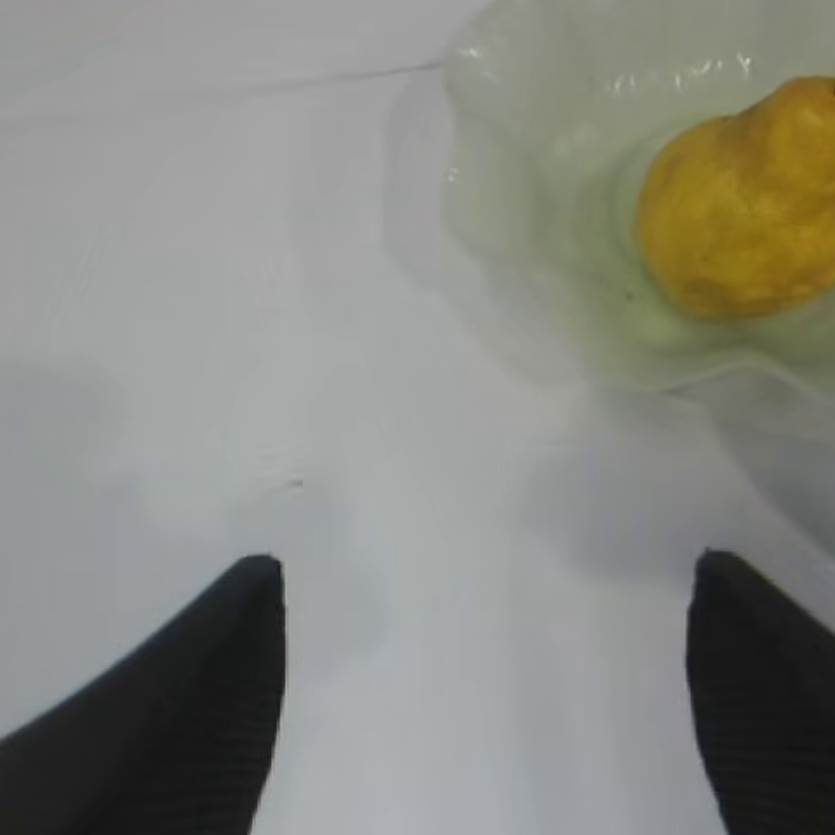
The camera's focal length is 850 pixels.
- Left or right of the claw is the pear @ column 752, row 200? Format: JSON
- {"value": "right"}
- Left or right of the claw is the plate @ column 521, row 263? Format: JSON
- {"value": "right"}
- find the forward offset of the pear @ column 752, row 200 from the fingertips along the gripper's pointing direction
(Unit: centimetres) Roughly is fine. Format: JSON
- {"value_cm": 17}
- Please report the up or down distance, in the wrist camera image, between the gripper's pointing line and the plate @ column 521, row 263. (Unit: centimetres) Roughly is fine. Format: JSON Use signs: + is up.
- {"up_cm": 1}
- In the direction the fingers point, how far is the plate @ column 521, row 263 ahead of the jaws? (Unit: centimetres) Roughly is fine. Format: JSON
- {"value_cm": 18}
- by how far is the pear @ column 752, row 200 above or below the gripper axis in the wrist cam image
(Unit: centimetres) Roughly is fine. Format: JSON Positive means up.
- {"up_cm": 3}
